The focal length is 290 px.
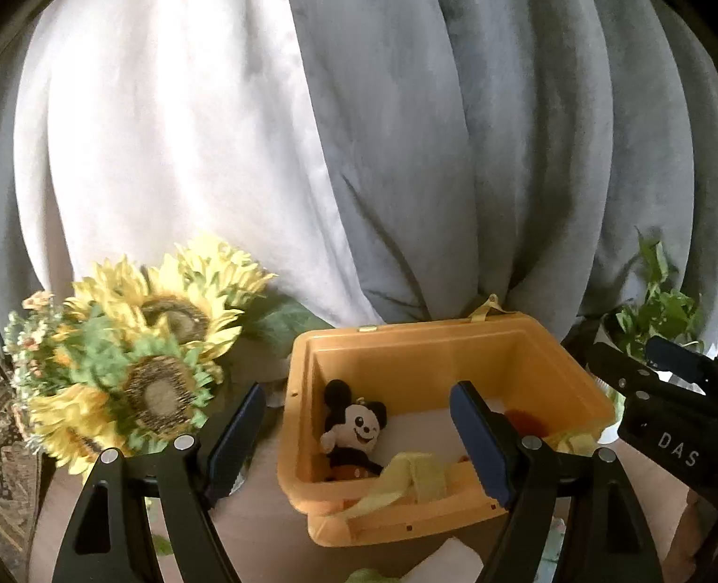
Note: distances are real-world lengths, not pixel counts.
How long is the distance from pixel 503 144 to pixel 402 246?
0.156m

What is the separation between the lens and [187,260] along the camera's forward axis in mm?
202

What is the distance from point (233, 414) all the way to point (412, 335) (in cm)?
24.7

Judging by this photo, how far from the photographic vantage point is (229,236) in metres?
0.267

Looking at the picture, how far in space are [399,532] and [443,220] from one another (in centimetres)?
30.9

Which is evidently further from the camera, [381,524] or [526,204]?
[526,204]

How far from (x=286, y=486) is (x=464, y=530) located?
0.207 metres

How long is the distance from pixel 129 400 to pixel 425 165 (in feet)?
0.917

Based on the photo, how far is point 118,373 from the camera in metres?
0.112

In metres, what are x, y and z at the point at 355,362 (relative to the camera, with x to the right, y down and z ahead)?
(-0.004, 0.077, 0.310)

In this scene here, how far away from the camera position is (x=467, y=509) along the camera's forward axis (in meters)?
0.217

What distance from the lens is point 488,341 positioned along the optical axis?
1.047ft

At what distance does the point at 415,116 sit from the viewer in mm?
215

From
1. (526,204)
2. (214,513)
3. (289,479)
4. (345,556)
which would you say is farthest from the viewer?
(526,204)

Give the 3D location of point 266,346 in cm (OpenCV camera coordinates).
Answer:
(-8.9, 5.2, 26.4)

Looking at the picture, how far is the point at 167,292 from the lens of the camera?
0.185m

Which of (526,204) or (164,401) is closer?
(164,401)

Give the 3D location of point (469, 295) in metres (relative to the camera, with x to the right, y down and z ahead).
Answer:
(0.130, 0.003, 0.324)

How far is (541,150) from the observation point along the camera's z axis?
0.271 metres

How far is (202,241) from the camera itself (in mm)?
250

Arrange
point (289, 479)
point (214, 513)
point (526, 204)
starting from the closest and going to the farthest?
point (289, 479), point (214, 513), point (526, 204)

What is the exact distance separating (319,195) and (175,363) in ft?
0.791
